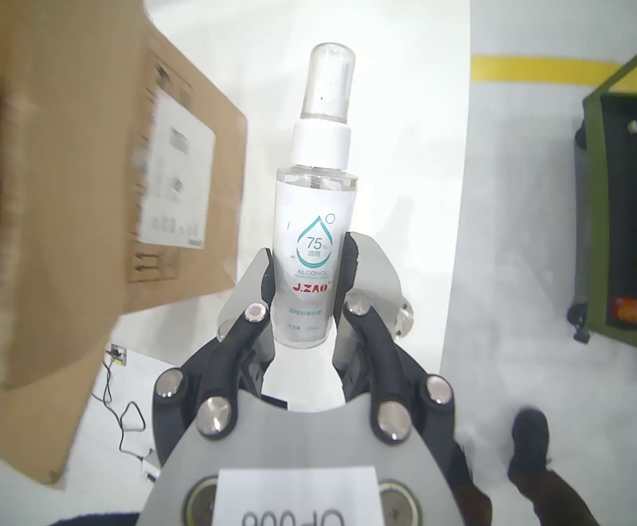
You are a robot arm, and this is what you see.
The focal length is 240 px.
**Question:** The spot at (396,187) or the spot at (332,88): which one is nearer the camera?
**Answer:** The spot at (332,88)

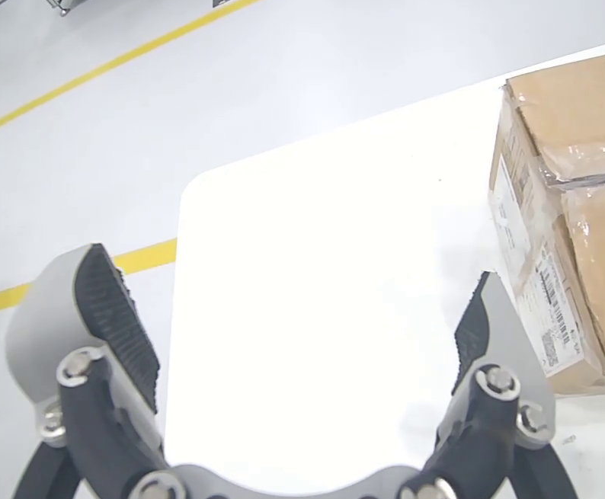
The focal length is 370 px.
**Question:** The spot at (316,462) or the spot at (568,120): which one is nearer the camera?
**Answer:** The spot at (568,120)

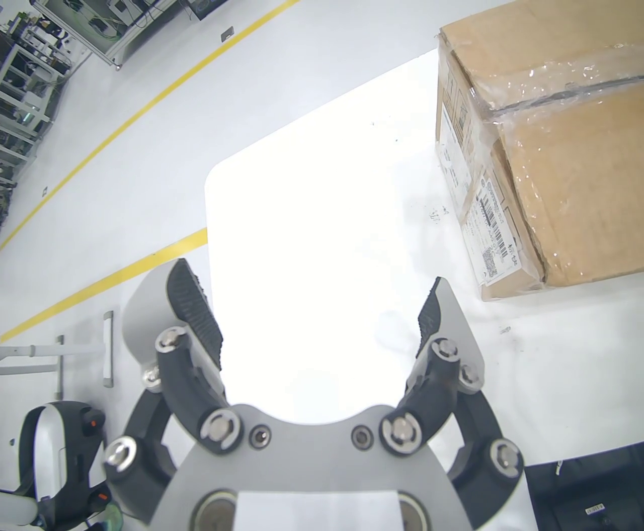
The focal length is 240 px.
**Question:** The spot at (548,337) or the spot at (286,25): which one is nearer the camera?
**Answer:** The spot at (548,337)

